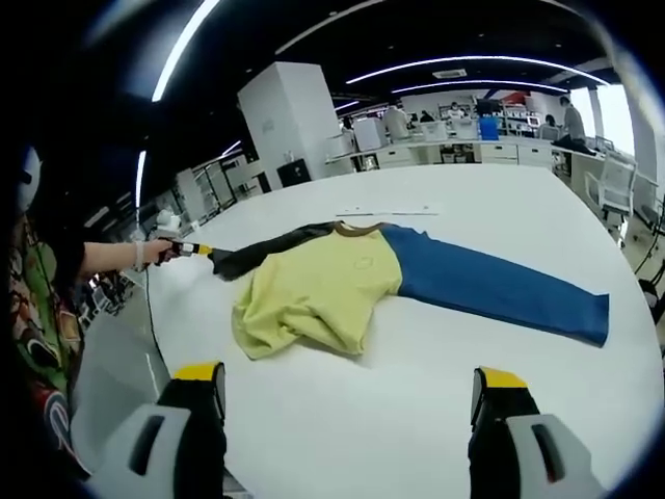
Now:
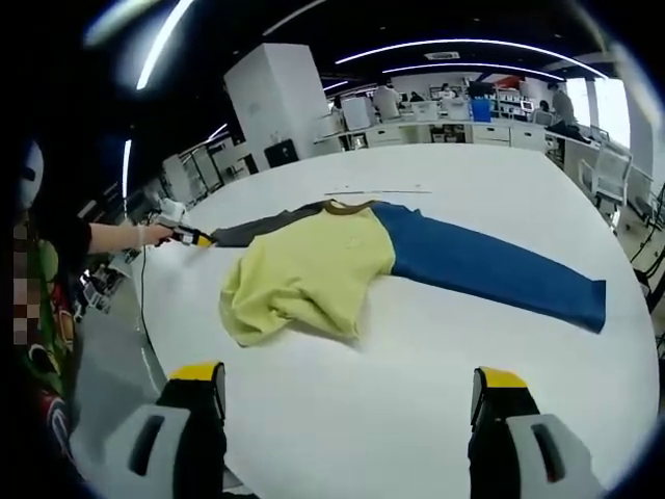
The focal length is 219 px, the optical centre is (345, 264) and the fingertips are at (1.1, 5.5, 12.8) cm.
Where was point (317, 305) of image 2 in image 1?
[325, 322]
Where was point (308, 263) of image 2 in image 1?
[318, 282]
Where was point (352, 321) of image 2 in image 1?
[358, 339]
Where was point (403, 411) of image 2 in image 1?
[404, 424]
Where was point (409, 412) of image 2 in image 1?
[411, 425]
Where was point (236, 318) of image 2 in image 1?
[246, 333]
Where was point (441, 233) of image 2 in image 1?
[447, 254]
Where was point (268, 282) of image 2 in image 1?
[279, 299]
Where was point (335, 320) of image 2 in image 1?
[341, 337]
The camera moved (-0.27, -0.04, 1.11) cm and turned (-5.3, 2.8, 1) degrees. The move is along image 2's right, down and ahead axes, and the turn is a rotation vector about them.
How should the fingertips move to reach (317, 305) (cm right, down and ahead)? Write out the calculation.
Match in image 1: (325, 322)
Lens distortion: small
Without the rotation = (325, 322) rotated by (5.3, -2.8, -1) degrees = (315, 301)
Disparity in y = 301 - 305 = -4 px, too small to triangulate
Depth ~ 23.7 cm
Right of the camera = (x - centre x) * depth / focal length = (317 - 345) * 23.7 / 219 = -3.0 cm
Down from the camera = (y - centre y) * depth / focal length = (305 - 264) * 23.7 / 219 = 4.4 cm
Offset = (right, down, depth) - fingertips = (-3.0, 4.4, 23.7) - (1.1, 5.5, 12.8) = (-4.1, -1.1, 10.9) cm
Between the fingers? no
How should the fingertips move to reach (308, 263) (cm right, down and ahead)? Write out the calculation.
Match in image 1: (318, 282)
Lens distortion: small
Without the rotation = (318, 282) rotated by (5.3, -2.8, -1) degrees = (307, 262)
Disparity in x = 307 - 308 = -1 px, too small to triangulate
Depth ~ 33.4 cm
Right of the camera ~ -5.8 cm
Down from the camera ~ -0.2 cm
Offset = (right, down, depth) - fingertips = (-5.8, -0.2, 33.4) - (1.1, 5.5, 12.8) = (-6.9, -5.7, 20.6) cm
Between the fingers? no
